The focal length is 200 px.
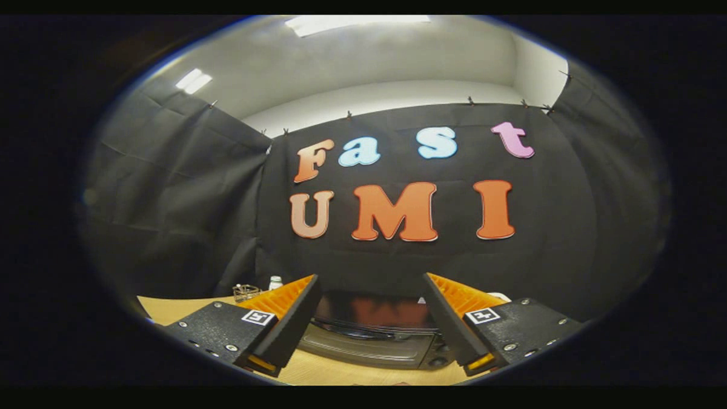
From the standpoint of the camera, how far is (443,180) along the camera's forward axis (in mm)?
765

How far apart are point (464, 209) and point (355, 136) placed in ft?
2.281

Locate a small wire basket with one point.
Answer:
(245, 292)

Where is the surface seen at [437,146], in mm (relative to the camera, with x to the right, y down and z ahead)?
(332, -301, 808)

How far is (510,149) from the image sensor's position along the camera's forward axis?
66.8 cm

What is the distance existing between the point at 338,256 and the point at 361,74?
2074 mm

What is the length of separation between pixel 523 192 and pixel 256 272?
5.124 feet

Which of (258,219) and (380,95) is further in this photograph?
(380,95)

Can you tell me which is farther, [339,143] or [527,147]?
[339,143]

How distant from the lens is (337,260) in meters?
0.873

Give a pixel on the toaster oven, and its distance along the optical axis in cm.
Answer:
(371, 340), 37.4 cm

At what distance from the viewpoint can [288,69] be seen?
4.827 feet

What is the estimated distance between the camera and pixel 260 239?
1101mm

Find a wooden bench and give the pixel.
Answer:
(180,309)

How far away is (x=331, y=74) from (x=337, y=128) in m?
1.285

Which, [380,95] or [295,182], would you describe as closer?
[295,182]

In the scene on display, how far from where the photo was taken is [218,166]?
2.970 ft

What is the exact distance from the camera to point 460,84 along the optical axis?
1550 mm

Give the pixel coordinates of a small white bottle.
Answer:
(275, 282)

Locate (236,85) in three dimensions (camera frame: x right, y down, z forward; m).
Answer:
(-1.551, -1.616, 1.485)

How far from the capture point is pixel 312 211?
985mm
